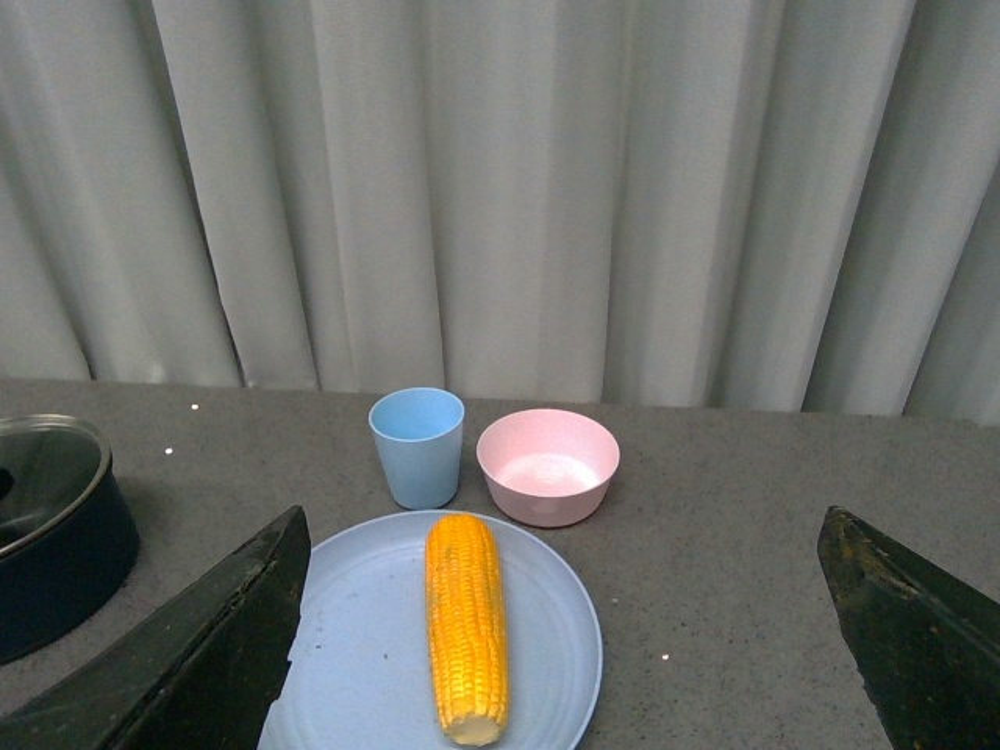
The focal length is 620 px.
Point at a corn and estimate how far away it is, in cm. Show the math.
Position in the image: (466, 628)
Edges: (429, 632), (506, 627)
Size in the image = √((506 - 429)² + (632 - 627)²) = 77 px
True size ≈ 4.7 cm
Distance from the camera = focal length · true size / size in the image = 620 · 4.7 / 77 = 37.8 cm
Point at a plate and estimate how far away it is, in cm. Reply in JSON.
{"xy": [360, 694], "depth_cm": 38.2}
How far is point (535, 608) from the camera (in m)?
0.432
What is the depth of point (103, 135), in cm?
55.1
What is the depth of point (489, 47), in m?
0.506
